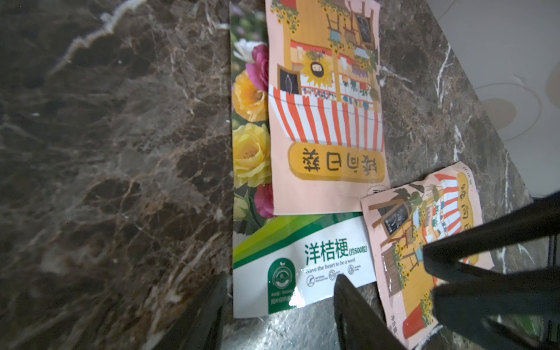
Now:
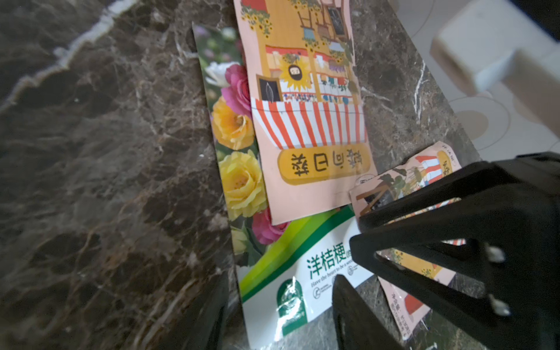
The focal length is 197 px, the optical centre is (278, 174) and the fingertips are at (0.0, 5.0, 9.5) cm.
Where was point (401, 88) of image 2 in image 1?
[424, 71]
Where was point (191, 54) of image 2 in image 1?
[220, 25]
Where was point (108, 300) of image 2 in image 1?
[147, 241]
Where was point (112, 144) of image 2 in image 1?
[150, 104]
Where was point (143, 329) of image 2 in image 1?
[176, 270]
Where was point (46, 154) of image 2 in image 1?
[96, 108]
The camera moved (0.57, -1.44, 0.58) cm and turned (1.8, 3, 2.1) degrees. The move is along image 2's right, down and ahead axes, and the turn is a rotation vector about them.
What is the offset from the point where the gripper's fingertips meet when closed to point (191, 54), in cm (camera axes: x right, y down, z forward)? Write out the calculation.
In image 1: (220, 25)
Lens distortion: small, but non-square pixels can throw off triangulation
Depth by eye: about 11.5 cm
Right of the camera: about -5.1 cm
Down from the camera: about -6.6 cm
Offset = (right, down, depth) - fingertips = (-5.1, -6.6, 11.5) - (0.0, 5.0, 9.5) = (-5.1, -11.6, 2.0) cm
Would the fingertips close on that exact spot? no
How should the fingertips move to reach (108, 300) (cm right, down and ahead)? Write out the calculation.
In image 1: (147, 241)
Lens distortion: small
With the camera's turn undone = (147, 241) rotated by (-1.8, -3, -2.1) degrees = (133, 256)
Disparity in y = 256 - 300 = -44 px
Pixels from centre = 256 - 174 = 82 px
Depth = (focal length * move down - pixels from centre * move ahead) / disparity = (197 * (-1.44) - 82 * 0.58) / (-44) = (-283.68 - 47.56) / (-44) = -331.24 / (-44) = 7.5 cm
Right of the camera: about -6.5 cm
Down from the camera: about 4.5 cm
Offset = (right, down, depth) - fingertips = (-6.5, 4.5, 7.5) - (0.0, 5.0, 9.5) = (-6.5, -0.5, -2.0) cm
Would the fingertips close on that exact spot? no
